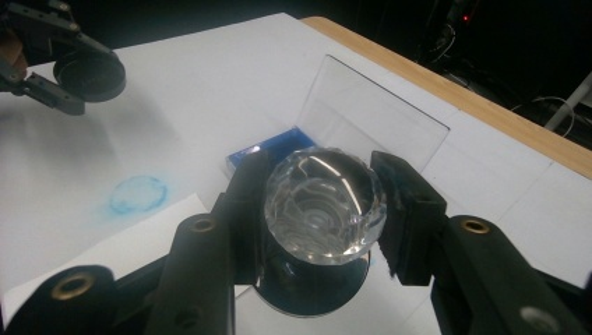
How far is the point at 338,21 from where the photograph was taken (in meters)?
1.468

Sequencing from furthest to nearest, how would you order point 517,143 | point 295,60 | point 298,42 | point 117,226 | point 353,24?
point 353,24, point 298,42, point 295,60, point 517,143, point 117,226

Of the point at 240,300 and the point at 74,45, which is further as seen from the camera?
the point at 74,45

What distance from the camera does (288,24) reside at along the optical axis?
56.7 cm

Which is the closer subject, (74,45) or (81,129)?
(74,45)

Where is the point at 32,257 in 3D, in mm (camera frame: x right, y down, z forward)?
(-199, 68, 228)

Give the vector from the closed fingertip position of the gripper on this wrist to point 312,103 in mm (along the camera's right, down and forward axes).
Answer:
(8, -71, 199)

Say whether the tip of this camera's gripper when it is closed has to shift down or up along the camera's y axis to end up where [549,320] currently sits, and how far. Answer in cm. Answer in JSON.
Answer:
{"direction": "down", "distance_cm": 1.6}

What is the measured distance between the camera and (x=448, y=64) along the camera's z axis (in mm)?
1839

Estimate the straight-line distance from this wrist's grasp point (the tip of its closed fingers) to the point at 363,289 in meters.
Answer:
0.150

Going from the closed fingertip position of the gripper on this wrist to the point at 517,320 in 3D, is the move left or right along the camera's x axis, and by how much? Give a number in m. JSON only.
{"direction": "right", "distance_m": 0.024}

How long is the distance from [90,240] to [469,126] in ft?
1.394

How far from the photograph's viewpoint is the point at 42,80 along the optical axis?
0.244m

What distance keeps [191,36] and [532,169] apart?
20.39 inches

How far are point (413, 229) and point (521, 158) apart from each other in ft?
1.173

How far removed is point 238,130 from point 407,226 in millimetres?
292

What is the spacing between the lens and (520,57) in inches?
60.24

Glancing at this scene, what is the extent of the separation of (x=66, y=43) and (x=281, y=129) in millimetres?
222

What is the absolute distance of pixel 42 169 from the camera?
287 mm

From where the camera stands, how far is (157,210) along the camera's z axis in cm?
26.5

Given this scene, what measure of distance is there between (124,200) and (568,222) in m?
0.413

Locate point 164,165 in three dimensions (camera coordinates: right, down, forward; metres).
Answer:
(-0.131, -0.002, 0.302)

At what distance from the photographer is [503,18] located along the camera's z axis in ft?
5.136

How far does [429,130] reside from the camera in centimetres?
23.8

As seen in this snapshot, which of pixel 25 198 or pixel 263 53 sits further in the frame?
pixel 263 53

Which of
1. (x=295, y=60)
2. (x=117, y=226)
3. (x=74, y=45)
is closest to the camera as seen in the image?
(x=117, y=226)

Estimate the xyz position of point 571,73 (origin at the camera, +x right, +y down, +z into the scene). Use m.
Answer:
(1.220, -0.415, 1.333)
